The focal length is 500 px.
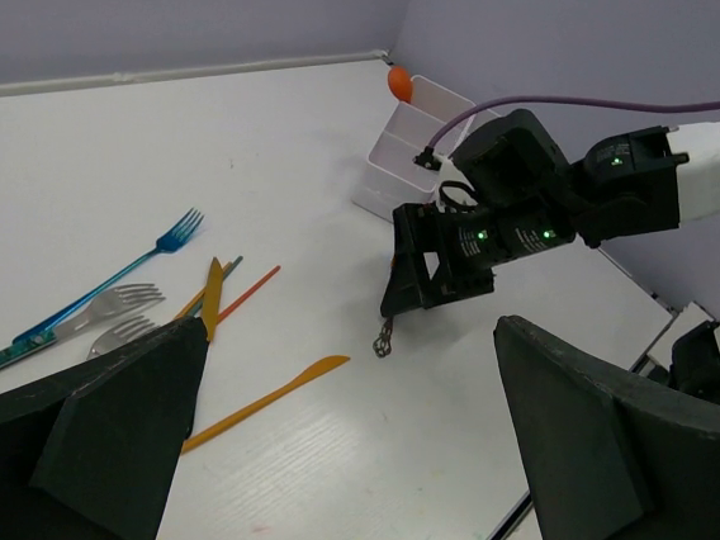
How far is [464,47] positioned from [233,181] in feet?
1.789

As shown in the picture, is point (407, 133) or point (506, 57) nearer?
point (407, 133)

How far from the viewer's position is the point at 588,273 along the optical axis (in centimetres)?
73.9

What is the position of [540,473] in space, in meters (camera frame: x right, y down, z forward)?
(0.041, 0.046, 0.110)

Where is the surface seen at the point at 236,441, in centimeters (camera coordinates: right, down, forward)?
(-10.3, 14.4, 41.6)

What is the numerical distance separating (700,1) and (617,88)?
140 millimetres

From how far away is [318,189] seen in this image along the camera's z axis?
0.660m

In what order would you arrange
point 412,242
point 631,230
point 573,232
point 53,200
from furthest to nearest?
point 53,200, point 412,242, point 573,232, point 631,230

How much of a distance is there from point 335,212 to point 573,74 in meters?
0.465

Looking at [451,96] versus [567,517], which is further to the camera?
[451,96]

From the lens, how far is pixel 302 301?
1.747 feet

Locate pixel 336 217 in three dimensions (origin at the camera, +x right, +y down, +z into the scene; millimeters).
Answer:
(-30, -67, 636)

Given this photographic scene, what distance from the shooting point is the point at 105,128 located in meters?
0.605

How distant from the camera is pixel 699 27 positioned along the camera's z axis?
0.646m

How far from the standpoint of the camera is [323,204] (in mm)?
642

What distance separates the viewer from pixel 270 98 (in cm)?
76.2

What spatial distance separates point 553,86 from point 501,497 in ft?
2.143

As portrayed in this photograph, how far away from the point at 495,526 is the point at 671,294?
55.9 cm

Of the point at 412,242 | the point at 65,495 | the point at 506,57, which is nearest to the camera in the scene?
the point at 65,495

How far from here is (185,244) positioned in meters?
0.531

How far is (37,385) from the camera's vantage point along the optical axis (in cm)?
9.2

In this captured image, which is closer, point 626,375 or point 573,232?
point 626,375
